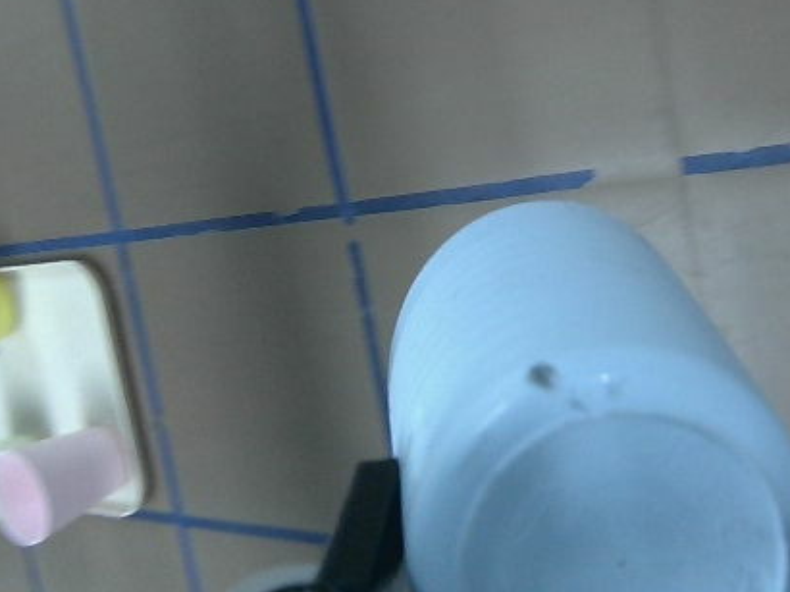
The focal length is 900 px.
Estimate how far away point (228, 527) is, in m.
0.72
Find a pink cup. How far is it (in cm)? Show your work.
Location: (45, 484)
Edge pixels: (45, 440), (72, 520)
Size in pixels = √((72 − 45)² + (520 − 440)²) = 84 px
True size ≈ 6.5 cm
Distance from the camera = focal length × true size / size in pixels = 900 × 6.5 / 84 = 69.6 cm
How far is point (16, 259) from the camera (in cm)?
79.7
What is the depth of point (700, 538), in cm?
12.1
